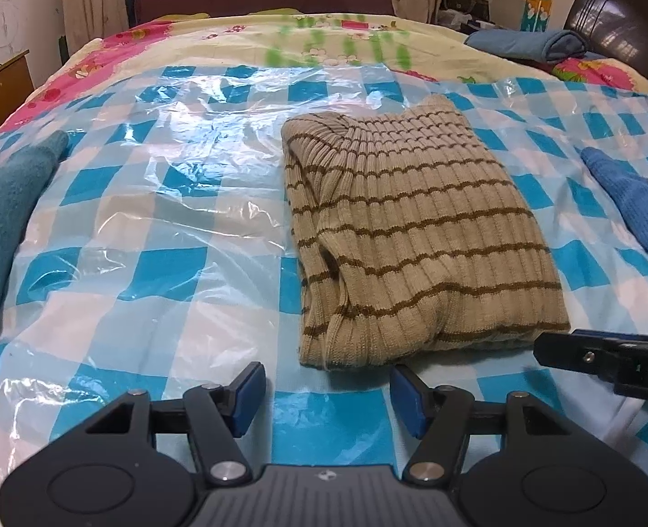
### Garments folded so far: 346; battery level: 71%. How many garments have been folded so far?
So far, 346 garments have been folded.

### Camera distance of the folded blue cloth seen at (533, 45) (centimeters)? Number only.
63.0

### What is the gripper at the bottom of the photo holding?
Nothing

### camera distance: pixel (345, 139) less than pixel (262, 324)? Write 1 for yes and 0 for no.
0

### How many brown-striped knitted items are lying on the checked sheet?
There is one brown-striped knitted item.

### Which sits further from the lens, pixel (98, 469) or pixel (558, 402)?
pixel (558, 402)

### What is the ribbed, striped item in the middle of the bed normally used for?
Wearing to keep warm

### Given 9 centimeters, is pixel (215, 300) nearer the camera than that? Write 1 for yes and 0 for no.
0

